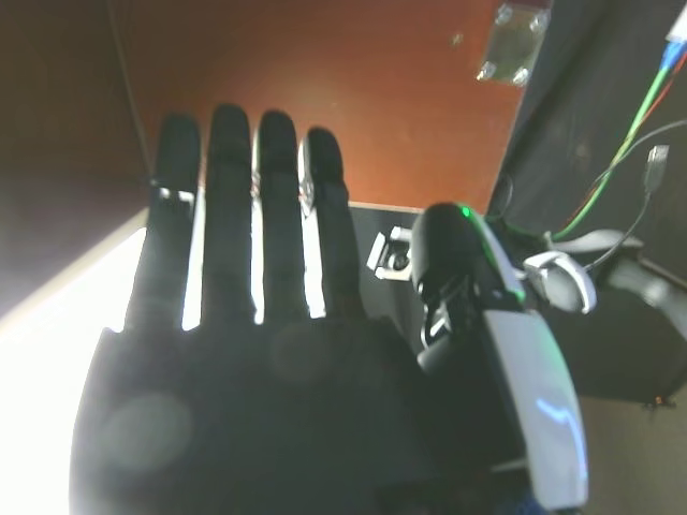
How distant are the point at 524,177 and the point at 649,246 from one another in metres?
0.384

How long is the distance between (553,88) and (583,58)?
6.6 cm

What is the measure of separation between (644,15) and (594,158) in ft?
0.856

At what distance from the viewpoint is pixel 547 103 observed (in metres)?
0.657

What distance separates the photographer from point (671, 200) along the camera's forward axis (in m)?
0.741

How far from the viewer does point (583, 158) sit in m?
0.719

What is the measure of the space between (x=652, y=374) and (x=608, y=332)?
253 mm

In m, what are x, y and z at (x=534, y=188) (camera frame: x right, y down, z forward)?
(0.433, -0.203, 0.773)

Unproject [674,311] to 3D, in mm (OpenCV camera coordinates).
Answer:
(452, 48, 445)

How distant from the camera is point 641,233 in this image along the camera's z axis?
79.3 centimetres

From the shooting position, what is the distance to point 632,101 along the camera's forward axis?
63.6cm

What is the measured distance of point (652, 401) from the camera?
3.469 ft

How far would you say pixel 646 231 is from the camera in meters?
0.789

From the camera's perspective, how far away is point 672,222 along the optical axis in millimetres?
770

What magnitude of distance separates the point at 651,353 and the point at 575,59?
85.8 centimetres

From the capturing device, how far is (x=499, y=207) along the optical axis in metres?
0.807

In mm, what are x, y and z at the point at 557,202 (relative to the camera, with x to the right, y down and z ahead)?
(499, -176, 790)

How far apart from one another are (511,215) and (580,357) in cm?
52.5
